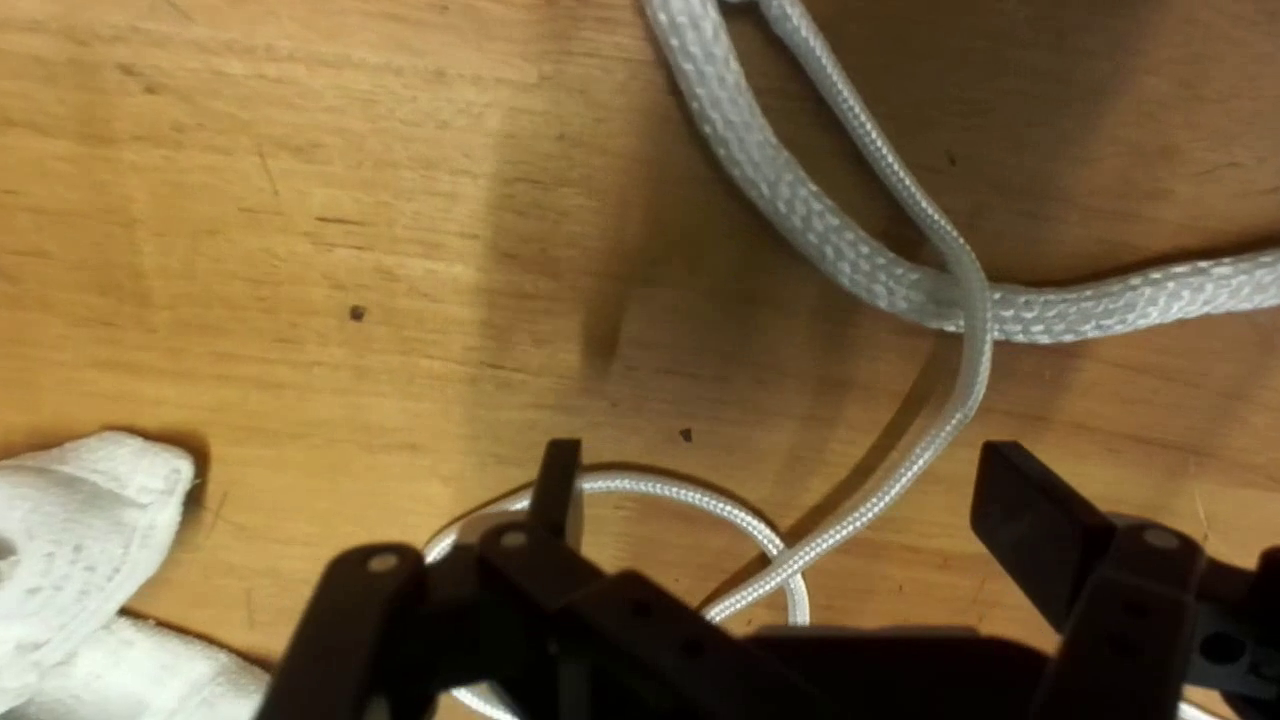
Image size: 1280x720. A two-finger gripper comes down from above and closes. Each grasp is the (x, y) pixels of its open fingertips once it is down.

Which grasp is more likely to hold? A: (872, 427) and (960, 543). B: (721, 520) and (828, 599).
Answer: B

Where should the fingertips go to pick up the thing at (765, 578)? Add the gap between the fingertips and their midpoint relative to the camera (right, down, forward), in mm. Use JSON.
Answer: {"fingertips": [[787, 497], [847, 558]], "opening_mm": 30, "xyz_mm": [52, 48, 216]}

